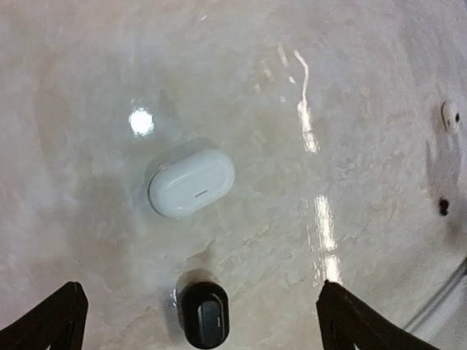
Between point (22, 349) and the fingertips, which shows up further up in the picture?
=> the fingertips
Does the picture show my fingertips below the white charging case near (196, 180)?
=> yes
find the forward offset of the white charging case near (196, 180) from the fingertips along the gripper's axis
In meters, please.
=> 0.124
